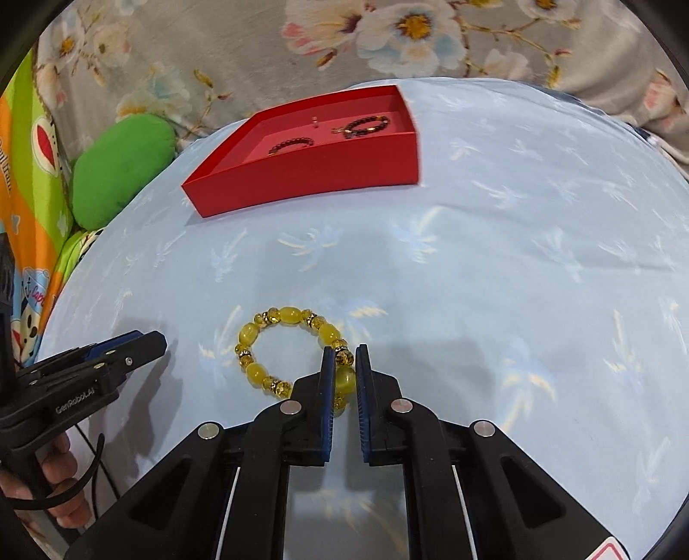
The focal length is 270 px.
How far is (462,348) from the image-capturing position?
12.6 cm

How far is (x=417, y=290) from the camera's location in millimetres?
154

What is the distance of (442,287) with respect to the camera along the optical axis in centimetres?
15.0

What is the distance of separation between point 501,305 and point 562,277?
0.06 meters

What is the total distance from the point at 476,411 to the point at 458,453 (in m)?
0.06

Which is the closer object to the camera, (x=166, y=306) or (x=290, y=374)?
(x=290, y=374)

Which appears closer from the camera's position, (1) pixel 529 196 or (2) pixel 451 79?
(1) pixel 529 196

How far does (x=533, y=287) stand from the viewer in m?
0.13

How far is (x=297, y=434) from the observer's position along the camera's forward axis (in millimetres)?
67

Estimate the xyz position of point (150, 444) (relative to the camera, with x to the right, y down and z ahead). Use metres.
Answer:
(-0.137, 0.108, 0.124)

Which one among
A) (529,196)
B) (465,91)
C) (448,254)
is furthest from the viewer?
(465,91)

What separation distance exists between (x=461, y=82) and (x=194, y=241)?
50.1 centimetres

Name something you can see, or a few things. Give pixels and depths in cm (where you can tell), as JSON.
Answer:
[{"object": "red tray", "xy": [310, 176], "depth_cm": 22.0}, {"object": "yellow beaded bracelet", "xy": [286, 315]}, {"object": "pale blue palm-print cloth", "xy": [473, 280], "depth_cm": 14.8}]

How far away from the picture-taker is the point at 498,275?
0.14 metres

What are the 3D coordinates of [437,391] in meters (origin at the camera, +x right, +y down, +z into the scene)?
(0.044, 0.049, 0.117)

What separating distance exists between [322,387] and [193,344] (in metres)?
0.13

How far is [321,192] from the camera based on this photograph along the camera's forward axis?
23.3cm

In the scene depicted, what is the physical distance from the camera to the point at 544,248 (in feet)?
0.48
